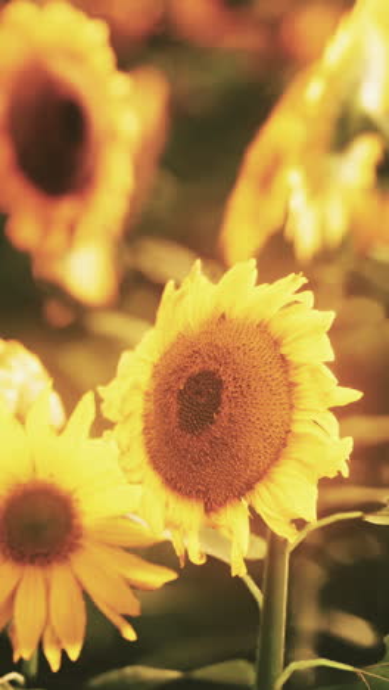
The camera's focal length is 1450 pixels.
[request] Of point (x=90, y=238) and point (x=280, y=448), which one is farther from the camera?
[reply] Point (x=90, y=238)
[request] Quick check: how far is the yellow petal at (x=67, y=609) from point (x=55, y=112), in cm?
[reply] 29.5 centimeters
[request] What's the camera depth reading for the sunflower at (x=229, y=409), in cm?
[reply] 73.0 centimeters
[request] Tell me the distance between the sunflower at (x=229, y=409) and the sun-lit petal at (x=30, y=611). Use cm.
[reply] 15.9 centimeters
